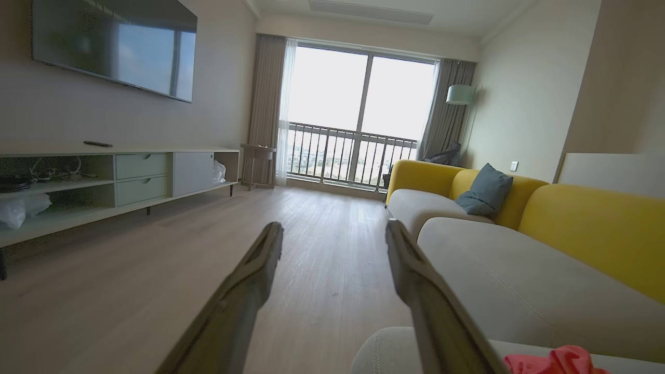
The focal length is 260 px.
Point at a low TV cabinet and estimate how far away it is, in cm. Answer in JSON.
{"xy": [120, 176], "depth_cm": 136.6}
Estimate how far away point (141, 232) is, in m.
1.550
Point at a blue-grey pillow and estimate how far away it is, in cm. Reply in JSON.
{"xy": [486, 195], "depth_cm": 171.8}
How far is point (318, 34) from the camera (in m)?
3.419
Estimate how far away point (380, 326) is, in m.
1.022
